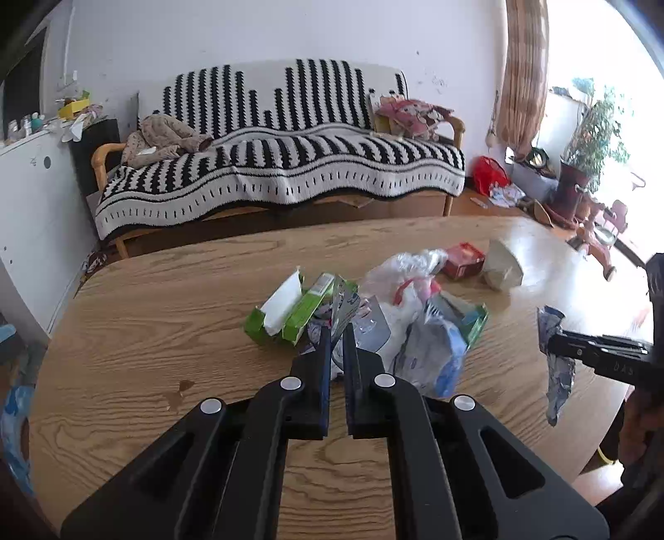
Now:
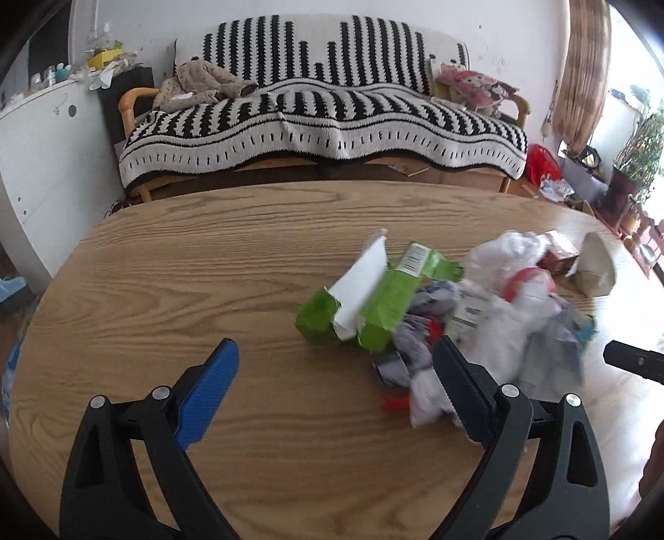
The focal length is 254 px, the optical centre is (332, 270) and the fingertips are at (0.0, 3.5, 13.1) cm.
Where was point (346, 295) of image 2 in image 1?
[273, 310]
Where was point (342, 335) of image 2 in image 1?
[271, 333]
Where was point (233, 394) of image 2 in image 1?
[212, 381]
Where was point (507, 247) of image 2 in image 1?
[396, 265]
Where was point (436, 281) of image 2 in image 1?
[335, 296]
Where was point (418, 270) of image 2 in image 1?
[323, 291]
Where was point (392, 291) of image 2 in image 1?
[302, 306]
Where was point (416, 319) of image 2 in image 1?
[321, 322]
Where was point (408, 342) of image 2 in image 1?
[316, 336]
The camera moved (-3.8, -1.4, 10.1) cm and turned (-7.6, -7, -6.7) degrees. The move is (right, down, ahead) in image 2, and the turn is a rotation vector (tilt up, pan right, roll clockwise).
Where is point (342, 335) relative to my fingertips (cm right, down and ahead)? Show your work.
In image 1: (271, 333)
Lens distortion: small
With the camera's turn undone = (271, 333) rotated by (7.6, 7, 6.7) degrees = (299, 292)
Shift in x = 299 - 342 = -43 px
Pixels from centre = 299 - 332 = -33 px
Depth = (focal length * move right - pixels from centre * move ahead) / shift = (254 * (-3.8) - (-33) * 10.1) / (-43) = (-965.2 - (-333.3)) / (-43) = -631.9 / (-43) = 14.7 cm
Right of the camera = (x - centre x) * depth / focal length = (342 - 332) * 14.7 / 254 = 0.6 cm
Down from the camera = (y - centre y) * depth / focal length = (335 - 270) * 14.7 / 254 = 3.8 cm
Offset = (right, down, depth) - fingertips = (0.6, 3.8, 14.7) - (0.0, 3.5, 13.1) = (0.6, 0.3, 1.6) cm
Would closing now pinch that exact spot? maybe
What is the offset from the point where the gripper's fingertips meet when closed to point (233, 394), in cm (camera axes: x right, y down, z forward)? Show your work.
In image 1: (212, 381)
Lens distortion: noticeable, but triangulation still works here
With the camera's turn undone = (212, 381) rotated by (7.6, 7, 6.7) degrees = (243, 327)
Shift in y = 327 - 394 = -67 px
Pixels from centre = 327 - 270 = 57 px
Depth = (focal length * move down - pixels from centre * move ahead) / shift = (254 * (-1.4) - 57 * 10.1) / (-67) = (-355.6 - 575.7) / (-67) = -931.3 / (-67) = 13.9 cm
Right of the camera ≈ -6.3 cm
Down from the camera ≈ 7.9 cm
Offset = (right, down, depth) - fingertips = (-6.3, 7.9, 13.9) - (0.0, 3.5, 13.1) = (-6.3, 4.4, 0.8) cm
Would closing now pinch that exact spot? no
